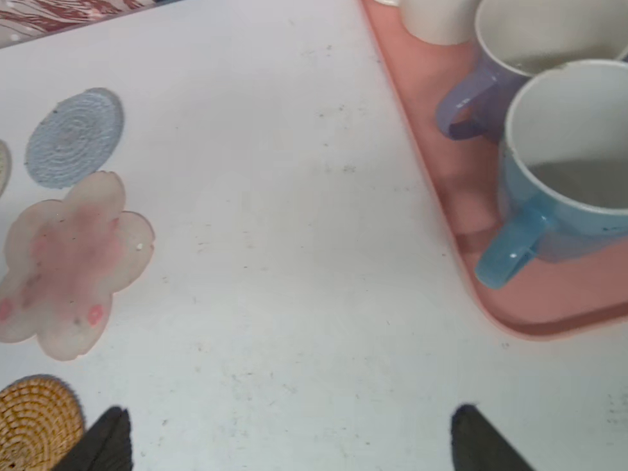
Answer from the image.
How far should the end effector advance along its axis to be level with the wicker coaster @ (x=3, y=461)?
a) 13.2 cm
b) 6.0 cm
a
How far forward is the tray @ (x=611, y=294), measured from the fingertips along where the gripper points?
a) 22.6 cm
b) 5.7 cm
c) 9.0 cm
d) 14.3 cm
d
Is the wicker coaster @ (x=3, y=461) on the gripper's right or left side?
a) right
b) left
b
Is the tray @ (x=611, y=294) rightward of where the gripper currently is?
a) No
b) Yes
b
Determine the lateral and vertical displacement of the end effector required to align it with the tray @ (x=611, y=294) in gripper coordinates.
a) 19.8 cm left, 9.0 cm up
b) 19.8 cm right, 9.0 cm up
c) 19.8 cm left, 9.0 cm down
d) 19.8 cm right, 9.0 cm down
d
